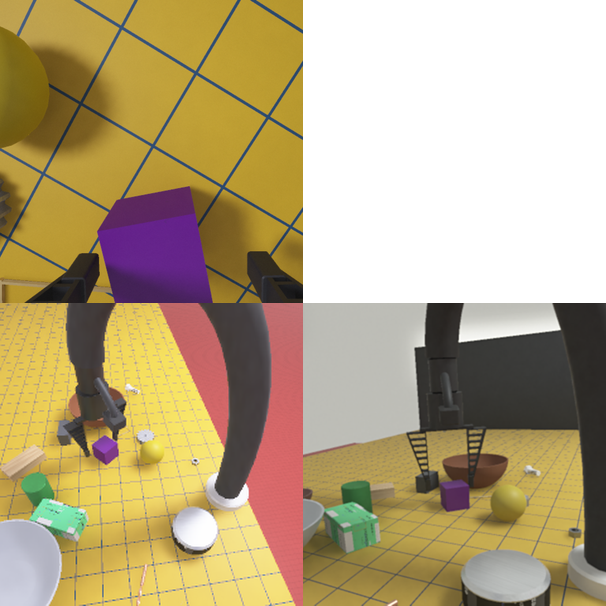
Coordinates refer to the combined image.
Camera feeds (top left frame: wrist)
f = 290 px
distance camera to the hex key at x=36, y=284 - 170 millimeters
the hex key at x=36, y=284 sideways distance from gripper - left: 81 millimeters
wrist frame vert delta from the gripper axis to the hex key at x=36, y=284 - down: 31 millimeters
